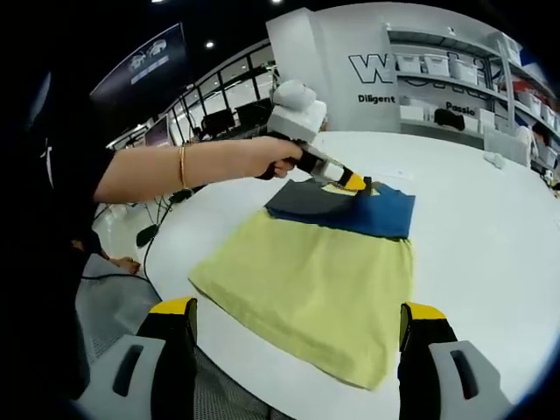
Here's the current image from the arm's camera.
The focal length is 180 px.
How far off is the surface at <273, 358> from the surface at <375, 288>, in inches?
around 6.4 inches
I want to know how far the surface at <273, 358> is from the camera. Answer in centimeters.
around 17.7 centimeters
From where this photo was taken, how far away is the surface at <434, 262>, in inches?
around 8.7 inches
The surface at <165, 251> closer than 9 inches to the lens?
no
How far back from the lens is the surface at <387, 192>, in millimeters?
around 387 millimeters
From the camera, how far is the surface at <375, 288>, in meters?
around 0.221 meters
